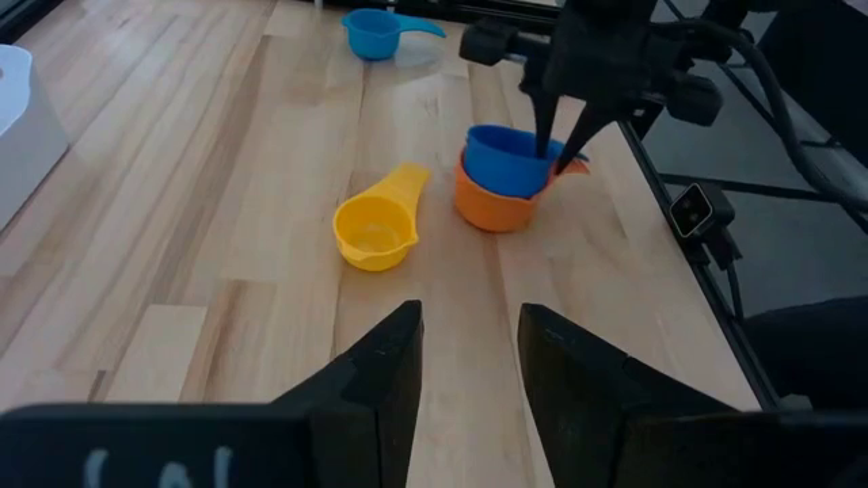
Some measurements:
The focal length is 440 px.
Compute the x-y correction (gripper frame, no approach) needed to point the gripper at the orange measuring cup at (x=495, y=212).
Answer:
right 4.1 centimetres; down 4.8 centimetres
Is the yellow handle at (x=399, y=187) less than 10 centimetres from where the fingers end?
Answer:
no
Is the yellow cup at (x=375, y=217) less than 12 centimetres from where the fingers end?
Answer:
no
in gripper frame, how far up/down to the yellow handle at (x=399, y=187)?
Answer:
down 2.8 centimetres
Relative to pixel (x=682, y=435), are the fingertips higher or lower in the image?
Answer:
higher
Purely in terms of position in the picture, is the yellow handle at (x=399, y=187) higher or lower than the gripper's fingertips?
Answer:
higher
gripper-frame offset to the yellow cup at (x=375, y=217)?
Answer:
left 6.5 centimetres; down 5.1 centimetres; forward 27.2 centimetres
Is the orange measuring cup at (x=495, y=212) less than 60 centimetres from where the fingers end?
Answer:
yes
